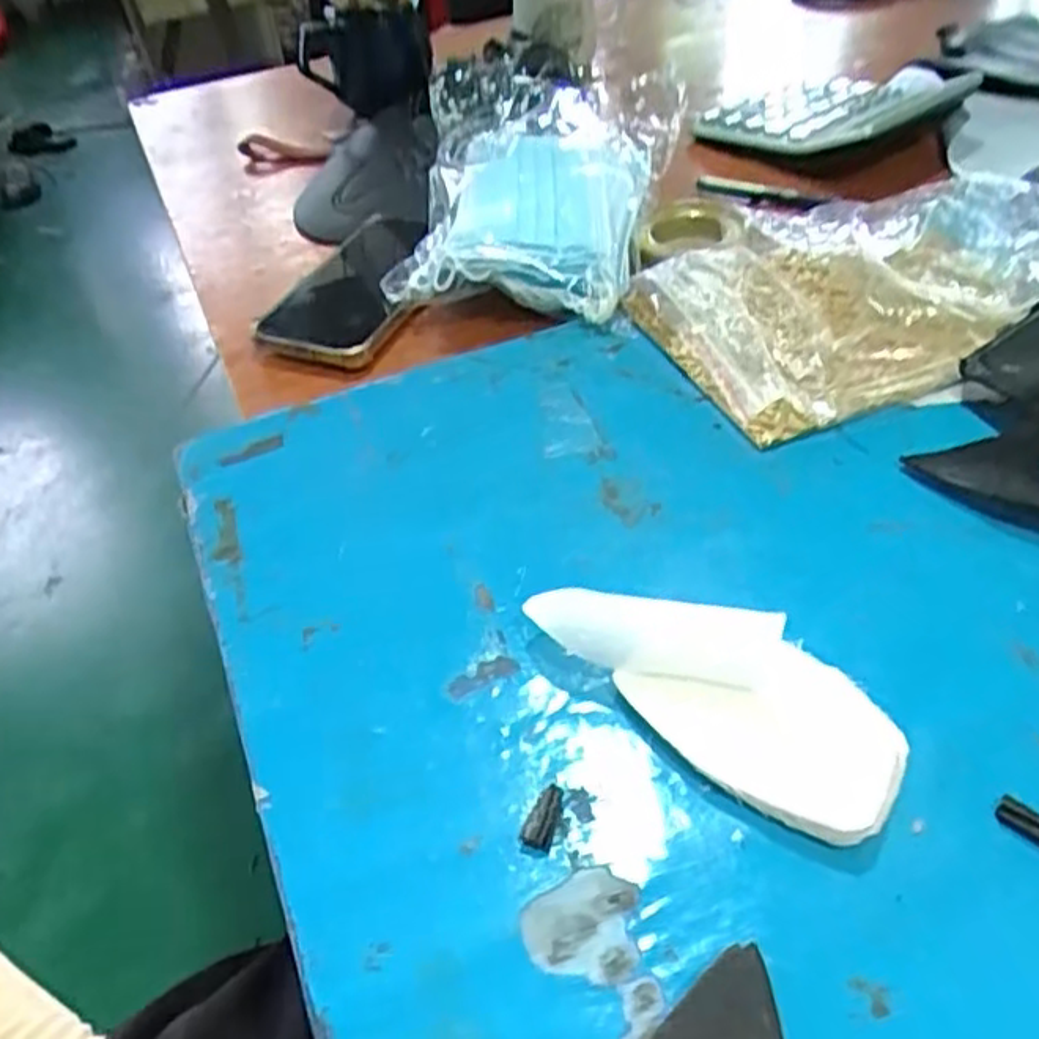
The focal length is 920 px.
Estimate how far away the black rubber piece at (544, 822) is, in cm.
30.3
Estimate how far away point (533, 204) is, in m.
0.60
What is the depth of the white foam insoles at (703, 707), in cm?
32.6
